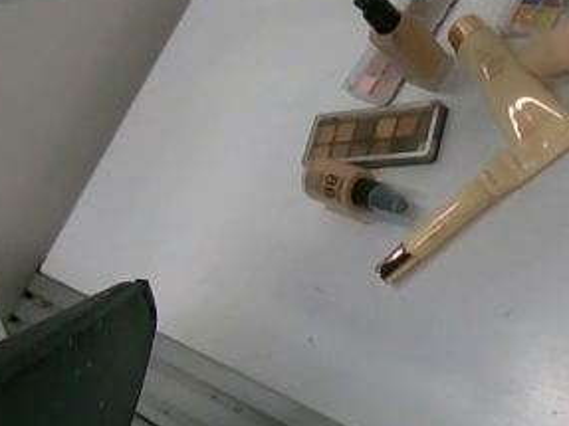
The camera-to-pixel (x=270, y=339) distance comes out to 619 mm.
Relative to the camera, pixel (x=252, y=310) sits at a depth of 646 mm.
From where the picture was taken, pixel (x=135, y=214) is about 813 mm away.
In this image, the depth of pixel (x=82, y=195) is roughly 899 mm.
